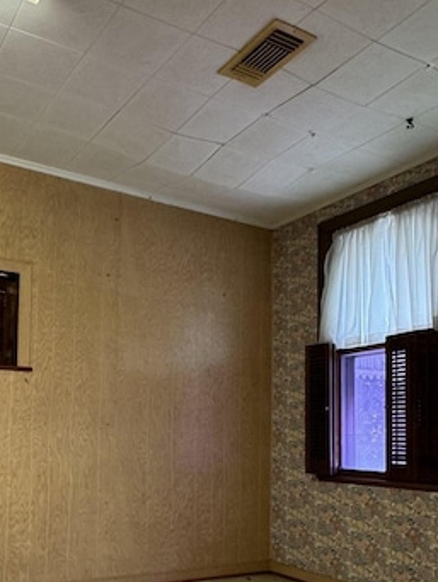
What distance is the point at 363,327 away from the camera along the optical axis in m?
4.14

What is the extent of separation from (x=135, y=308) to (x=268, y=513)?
1.94 metres

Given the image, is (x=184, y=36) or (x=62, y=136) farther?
(x=62, y=136)

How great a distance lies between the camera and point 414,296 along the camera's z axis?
388 cm

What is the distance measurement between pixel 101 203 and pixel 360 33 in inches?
76.9

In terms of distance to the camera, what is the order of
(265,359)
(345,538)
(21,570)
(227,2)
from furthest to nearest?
1. (265,359)
2. (345,538)
3. (21,570)
4. (227,2)

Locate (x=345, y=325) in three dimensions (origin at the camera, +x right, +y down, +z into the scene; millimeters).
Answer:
(845, 301, 4253)

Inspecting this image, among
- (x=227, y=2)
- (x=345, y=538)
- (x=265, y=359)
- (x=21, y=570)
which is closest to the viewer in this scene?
(x=227, y=2)

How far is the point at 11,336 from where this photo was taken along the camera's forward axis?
3.54 meters

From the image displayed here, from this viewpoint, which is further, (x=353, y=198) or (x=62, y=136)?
(x=353, y=198)

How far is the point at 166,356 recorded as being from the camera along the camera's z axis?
4.20 metres

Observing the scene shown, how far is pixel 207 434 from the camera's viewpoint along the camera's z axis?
426cm

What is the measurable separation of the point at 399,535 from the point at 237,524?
3.96 feet

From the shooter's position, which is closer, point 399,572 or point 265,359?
point 399,572

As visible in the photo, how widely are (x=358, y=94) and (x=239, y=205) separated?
147cm

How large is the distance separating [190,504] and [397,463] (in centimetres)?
143

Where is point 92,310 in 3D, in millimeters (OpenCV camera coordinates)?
(-886, 164, 3916)

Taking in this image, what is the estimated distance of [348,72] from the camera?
125 inches

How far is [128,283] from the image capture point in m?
4.14

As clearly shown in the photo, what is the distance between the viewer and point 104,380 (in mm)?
3857

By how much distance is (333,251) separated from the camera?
14.7 feet

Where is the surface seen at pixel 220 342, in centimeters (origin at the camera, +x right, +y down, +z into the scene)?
(-2, 45, 453)

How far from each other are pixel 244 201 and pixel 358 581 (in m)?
2.82
